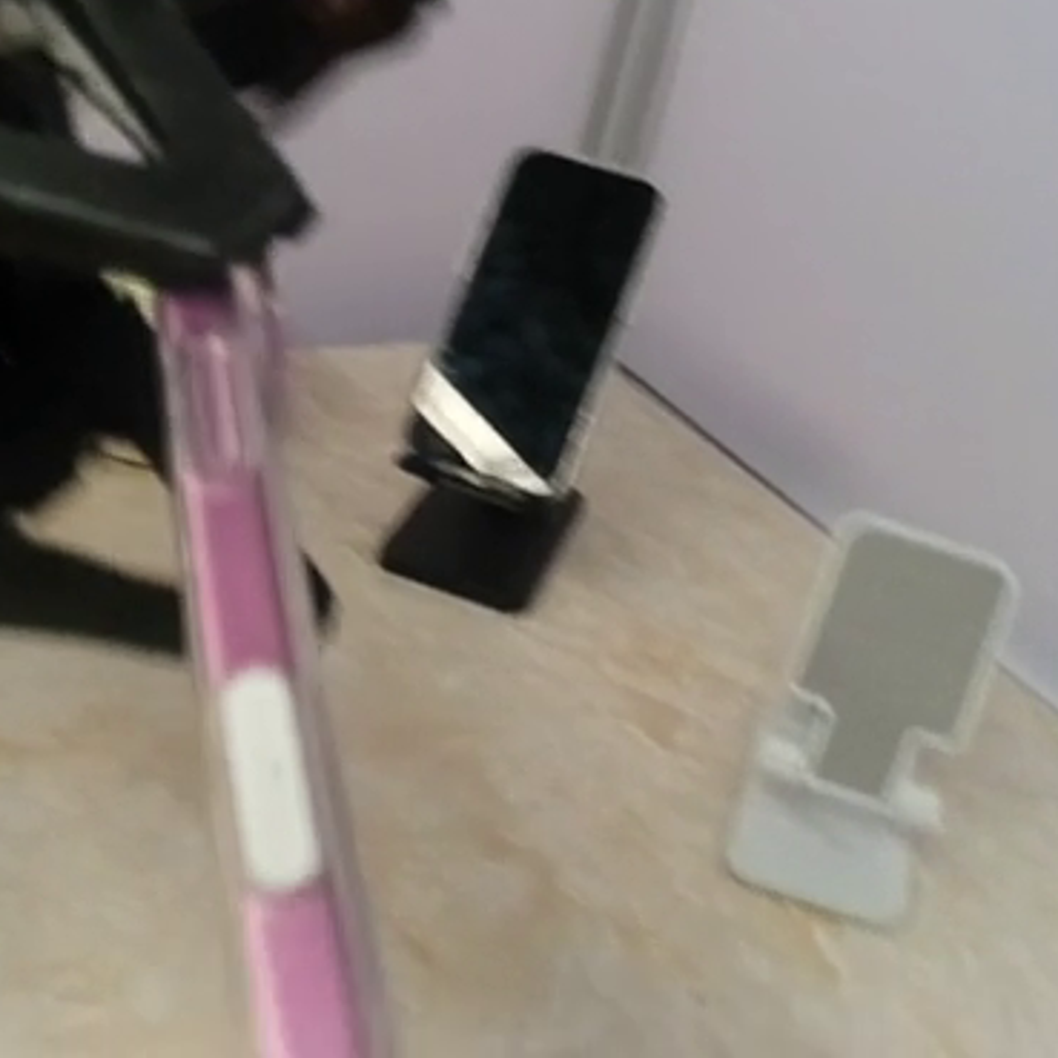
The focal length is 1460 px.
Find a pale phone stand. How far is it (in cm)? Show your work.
Position in the image: (907, 612)
Edges: (809, 902), (933, 541)
Span in pixels = √((933 − 809)² + (902 − 541)²) = 382 px
Physical span ≈ 13.2 cm
Depth = focal length × physical span ÷ span in pixels = 1460 × 13.2 ÷ 382 = 50.5 cm
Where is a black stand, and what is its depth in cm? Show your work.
Position in the image: (463, 543)
Edges: (413, 506), (553, 558)
Span in pixels = √((553 − 413)² + (558 − 506)²) = 149 px
Physical span ≈ 6.7 cm
Depth = focal length × physical span ÷ span in pixels = 1460 × 6.7 ÷ 149 = 65.7 cm
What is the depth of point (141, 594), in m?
0.21
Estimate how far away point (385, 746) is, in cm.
51.6
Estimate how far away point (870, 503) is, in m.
0.75
